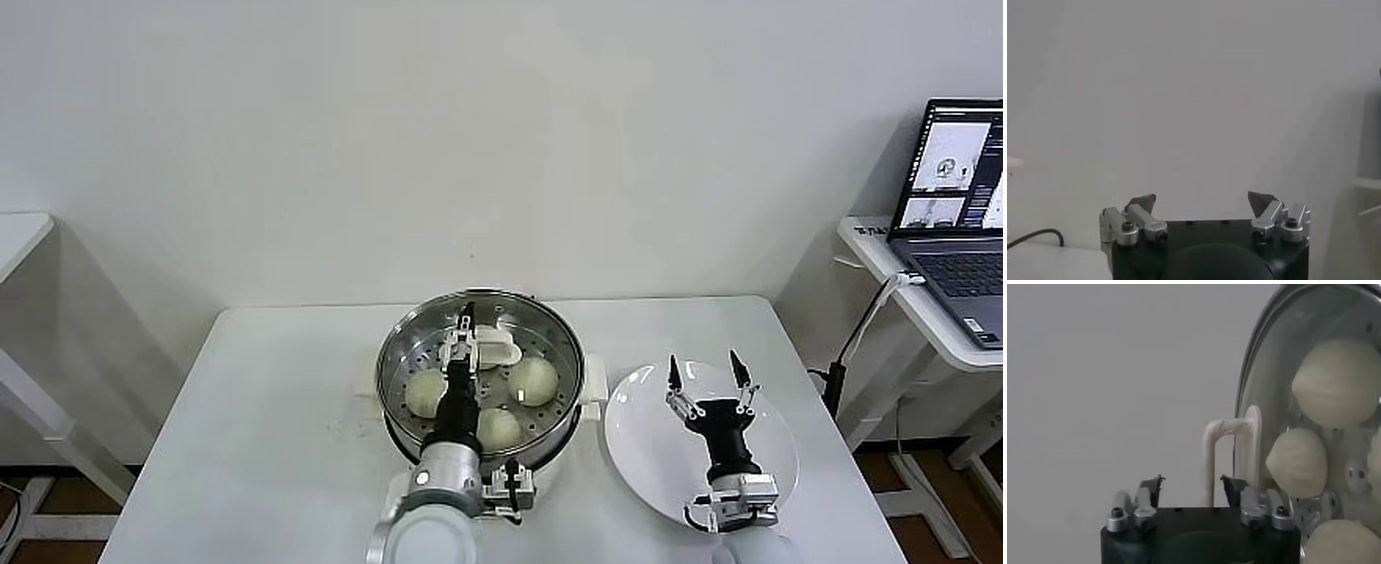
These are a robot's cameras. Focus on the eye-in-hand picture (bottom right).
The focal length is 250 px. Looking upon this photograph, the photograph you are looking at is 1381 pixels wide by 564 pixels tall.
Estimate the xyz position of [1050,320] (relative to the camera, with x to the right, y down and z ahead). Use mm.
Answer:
(-285, -205, 477)

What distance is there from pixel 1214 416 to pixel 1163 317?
225 millimetres

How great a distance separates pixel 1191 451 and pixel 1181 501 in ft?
0.332

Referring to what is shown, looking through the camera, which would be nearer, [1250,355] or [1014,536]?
[1250,355]

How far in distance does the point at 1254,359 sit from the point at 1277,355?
0.024 metres

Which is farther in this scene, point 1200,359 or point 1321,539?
point 1200,359

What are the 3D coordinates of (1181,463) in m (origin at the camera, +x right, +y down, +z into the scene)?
(-0.027, 0.079, 0.502)

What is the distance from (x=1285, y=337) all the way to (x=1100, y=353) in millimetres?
361

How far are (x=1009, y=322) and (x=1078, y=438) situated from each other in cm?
26.3

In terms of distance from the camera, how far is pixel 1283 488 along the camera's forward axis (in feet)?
0.888

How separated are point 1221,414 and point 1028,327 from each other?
418 millimetres

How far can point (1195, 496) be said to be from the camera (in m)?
0.506

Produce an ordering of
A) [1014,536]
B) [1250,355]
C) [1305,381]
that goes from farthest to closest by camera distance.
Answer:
[1014,536]
[1250,355]
[1305,381]

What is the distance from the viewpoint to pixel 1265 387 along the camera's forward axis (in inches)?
11.80

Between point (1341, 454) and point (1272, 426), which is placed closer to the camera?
point (1341, 454)

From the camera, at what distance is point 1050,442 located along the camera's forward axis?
469 mm

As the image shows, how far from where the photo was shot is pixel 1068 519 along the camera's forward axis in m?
0.469

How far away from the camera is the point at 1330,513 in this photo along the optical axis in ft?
0.809

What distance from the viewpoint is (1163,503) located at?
49.8 cm

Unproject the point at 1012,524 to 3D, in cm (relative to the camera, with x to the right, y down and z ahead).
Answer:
(-34.6, 19.2, 45.3)

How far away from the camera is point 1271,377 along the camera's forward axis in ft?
0.955

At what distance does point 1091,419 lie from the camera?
18.97 inches

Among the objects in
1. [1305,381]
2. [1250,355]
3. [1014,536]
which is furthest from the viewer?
[1014,536]
